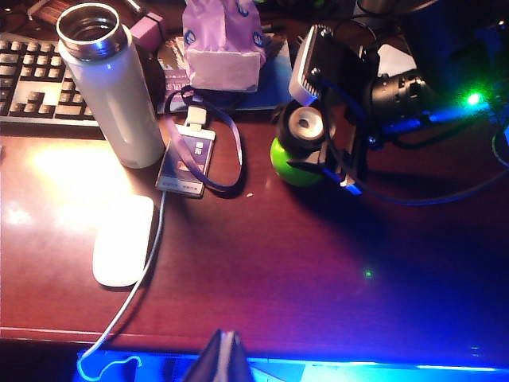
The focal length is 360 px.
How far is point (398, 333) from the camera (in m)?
0.40
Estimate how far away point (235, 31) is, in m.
0.50
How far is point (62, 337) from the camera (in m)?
0.38
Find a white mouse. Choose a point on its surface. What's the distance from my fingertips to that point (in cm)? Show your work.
Where the fingertips would meet: at (225, 336), depth ≈ 9.5 cm
White mouse: at (121, 246), depth ≈ 42.0 cm
Forward = object depth − fingertip depth = 42.0 − 9.5 = 32.5 cm
Right of the fingertips ≈ -15.3 cm
Down from the fingertips ≈ 2.5 cm
Distance = √(forward² + right² + down²) = √(32.5² + (-15.3)² + 2.5²) = 36.0 cm
